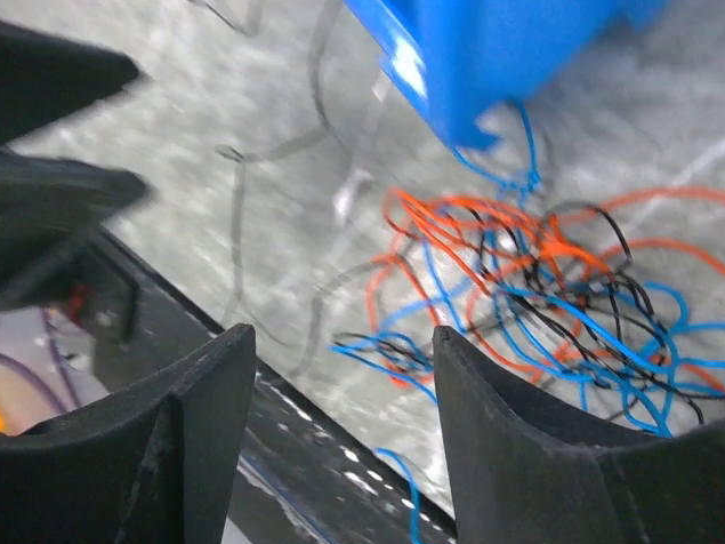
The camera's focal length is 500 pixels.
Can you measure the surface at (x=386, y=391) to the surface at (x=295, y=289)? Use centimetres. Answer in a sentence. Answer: Taking depth into account, the surface at (x=386, y=391) and the surface at (x=295, y=289) are 7.7 centimetres apart.
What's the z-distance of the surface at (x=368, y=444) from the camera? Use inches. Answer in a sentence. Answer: From the lens, the surface at (x=368, y=444) is about 10.5 inches away.
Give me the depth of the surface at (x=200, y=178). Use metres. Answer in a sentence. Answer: The distance between the lens and the surface at (x=200, y=178) is 0.317 metres.
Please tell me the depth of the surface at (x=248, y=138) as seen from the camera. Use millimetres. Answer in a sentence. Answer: From the viewpoint of this photo, the surface at (x=248, y=138) is 286 millimetres away.
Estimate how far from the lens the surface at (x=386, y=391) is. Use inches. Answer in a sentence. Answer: Measured from the camera, the surface at (x=386, y=391) is 10.0 inches away.
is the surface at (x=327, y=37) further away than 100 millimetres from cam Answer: yep
